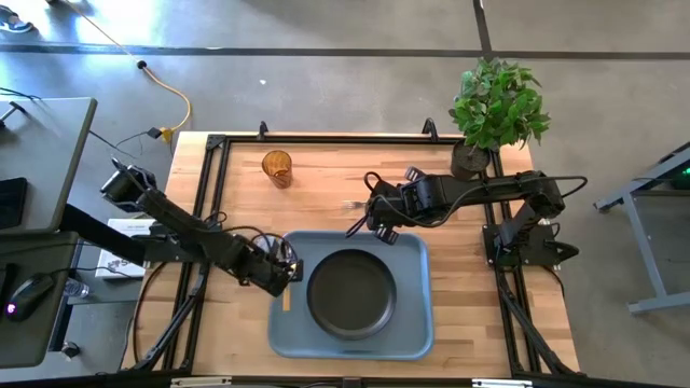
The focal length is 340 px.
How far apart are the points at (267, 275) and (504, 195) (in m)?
0.485
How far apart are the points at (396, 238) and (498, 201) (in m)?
0.239
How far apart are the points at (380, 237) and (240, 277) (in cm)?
31.3
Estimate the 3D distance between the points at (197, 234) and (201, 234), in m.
0.006
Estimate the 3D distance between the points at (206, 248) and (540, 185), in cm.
65.2
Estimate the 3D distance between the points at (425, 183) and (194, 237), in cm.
46.5
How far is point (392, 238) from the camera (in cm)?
77.6
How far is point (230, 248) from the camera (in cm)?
71.3
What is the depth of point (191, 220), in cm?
68.9
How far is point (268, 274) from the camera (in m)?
0.715
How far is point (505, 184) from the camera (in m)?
0.622
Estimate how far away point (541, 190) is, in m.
0.617
